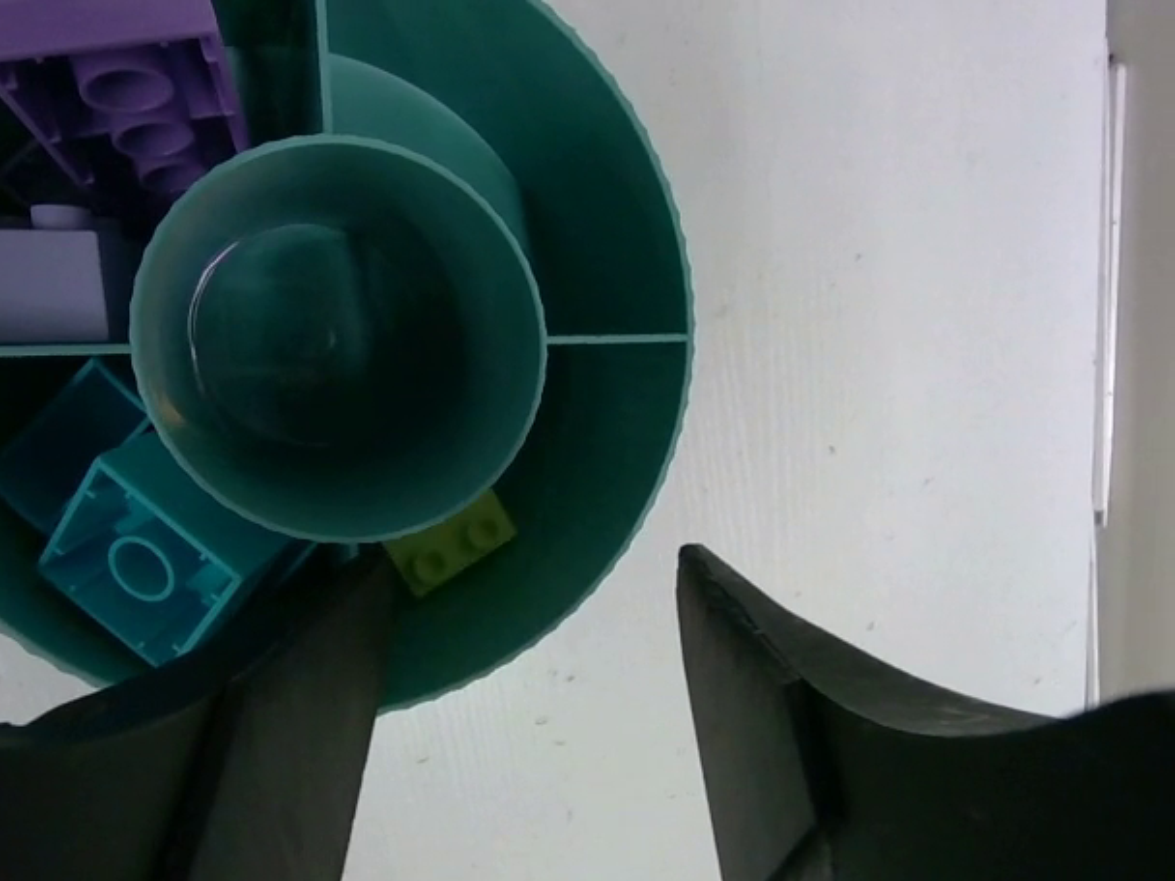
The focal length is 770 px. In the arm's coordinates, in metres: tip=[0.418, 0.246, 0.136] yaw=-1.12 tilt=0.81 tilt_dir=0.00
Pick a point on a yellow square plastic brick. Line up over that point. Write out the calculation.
Yellow square plastic brick: at (433, 555)
Spot straight below the gripper: (473, 526)
Offset right in the image ≈ -0.010 m
Offset up in the image ≈ -0.006 m
Image right, in the arm's axes = (cos(yaw), sin(yaw)) = (cos(-1.12), sin(-1.12)) = (0.436, -0.900)
Image up, in the arm's axes = (-sin(yaw), cos(yaw)) = (0.900, 0.436)
Move = offset right × image right + offset up × image up = -0.010 × (0.436, -0.900) + (-0.006) × (0.900, 0.436) = (-0.010, 0.006) m
New position = tip + move = (0.418, 0.246) + (-0.010, 0.006) = (0.408, 0.252) m
Length of the move = √((-0.010)² + 0.006²) = 0.012 m
Lined up before moving (within 0.02 m)? 0.012 < 0.02, so yes
